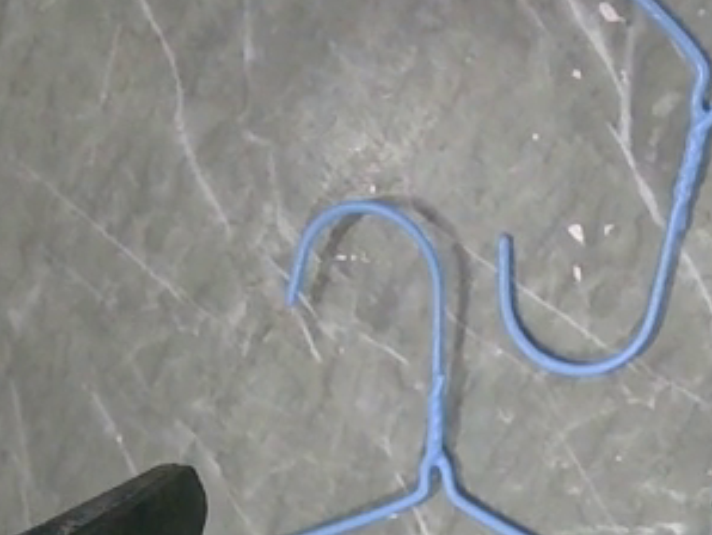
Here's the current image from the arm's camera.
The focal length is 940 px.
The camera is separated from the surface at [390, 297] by three hundred thirty millimetres.
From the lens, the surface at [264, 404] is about three hundred fifty-eight millimetres away.
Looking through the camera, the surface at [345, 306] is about three hundred thirty-eight millimetres away.
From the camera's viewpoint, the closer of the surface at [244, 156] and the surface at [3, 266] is the surface at [244, 156].
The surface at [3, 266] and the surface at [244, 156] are one hundred twenty millimetres apart.
